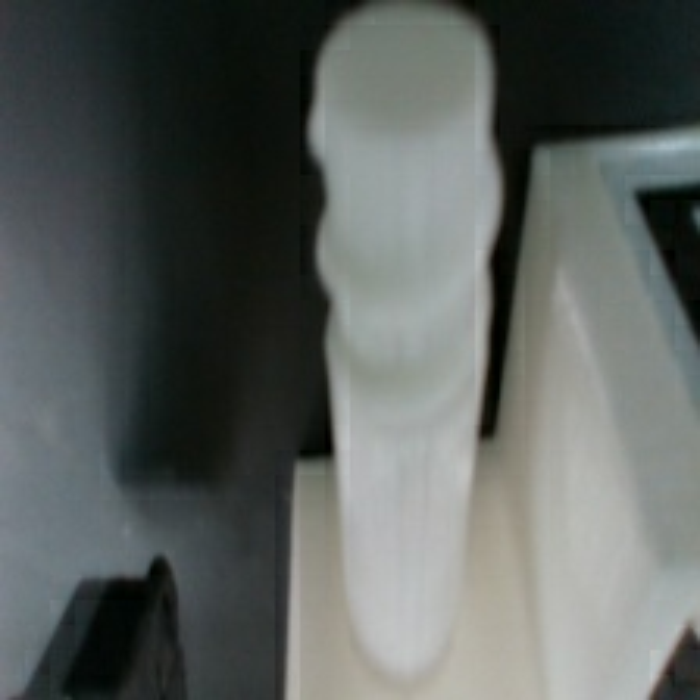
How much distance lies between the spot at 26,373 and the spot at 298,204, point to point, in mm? 43 millimetres.
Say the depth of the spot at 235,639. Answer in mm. 103 millimetres.
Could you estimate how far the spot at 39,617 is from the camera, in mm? 97 millimetres.
